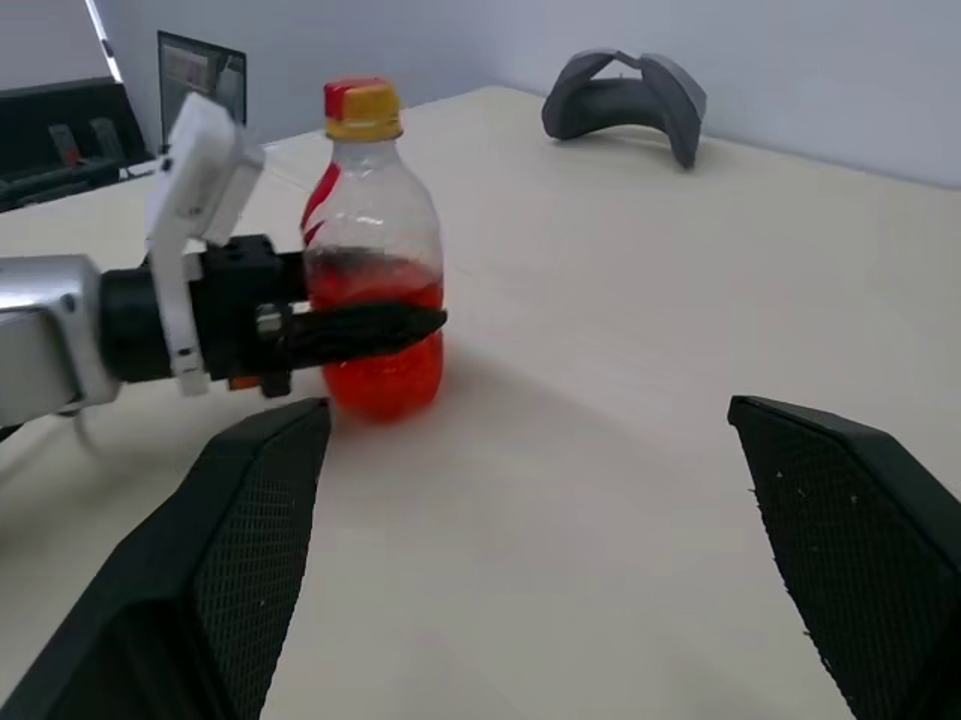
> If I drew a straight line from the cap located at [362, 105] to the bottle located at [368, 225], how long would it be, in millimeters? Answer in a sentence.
The cap located at [362, 105] and the bottle located at [368, 225] sit about 47 millimeters from each other.
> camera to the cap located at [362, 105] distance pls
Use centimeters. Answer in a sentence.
The camera sees the cap located at [362, 105] at a depth of 23.1 centimeters.
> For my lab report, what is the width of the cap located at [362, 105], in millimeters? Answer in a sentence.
The cap located at [362, 105] is roughly 29 millimeters across.
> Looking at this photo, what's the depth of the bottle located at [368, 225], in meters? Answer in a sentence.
Measured from the camera, the bottle located at [368, 225] is 0.248 meters away.
